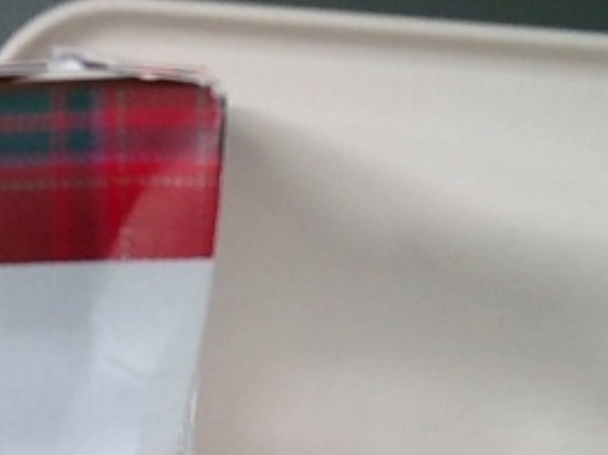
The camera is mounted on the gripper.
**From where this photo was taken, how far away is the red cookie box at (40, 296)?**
About 4.1 inches.

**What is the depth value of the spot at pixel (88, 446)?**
About 4.1 inches.

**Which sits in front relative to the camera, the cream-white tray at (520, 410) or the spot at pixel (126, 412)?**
The spot at pixel (126, 412).

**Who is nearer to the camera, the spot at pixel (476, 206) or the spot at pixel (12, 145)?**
The spot at pixel (12, 145).

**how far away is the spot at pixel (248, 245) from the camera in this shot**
About 8.8 inches.

